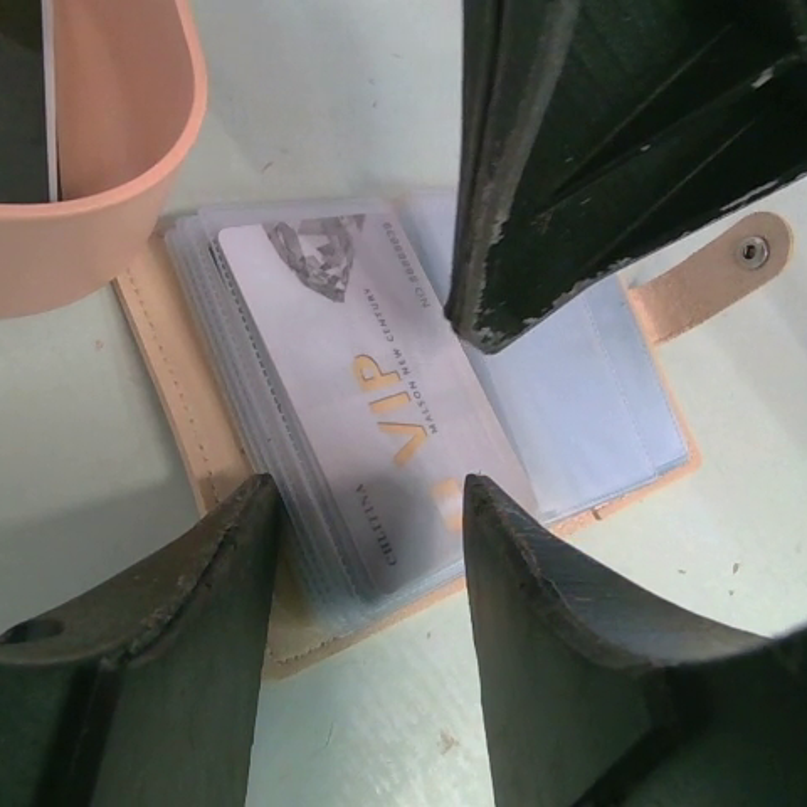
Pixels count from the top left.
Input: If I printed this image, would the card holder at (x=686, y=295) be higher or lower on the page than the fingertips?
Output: Higher
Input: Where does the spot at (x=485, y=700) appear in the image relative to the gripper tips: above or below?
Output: Below
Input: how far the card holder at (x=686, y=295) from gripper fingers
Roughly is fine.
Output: About 14cm
